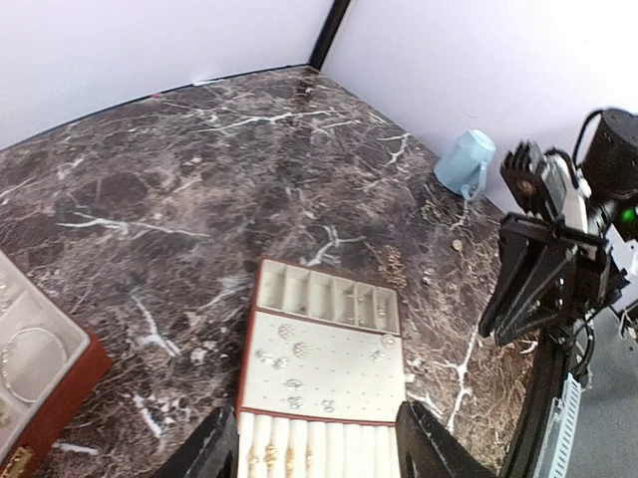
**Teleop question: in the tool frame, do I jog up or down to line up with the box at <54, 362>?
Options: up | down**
down

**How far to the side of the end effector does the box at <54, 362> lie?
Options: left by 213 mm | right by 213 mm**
left by 213 mm

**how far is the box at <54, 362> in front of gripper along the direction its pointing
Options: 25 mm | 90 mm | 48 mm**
90 mm

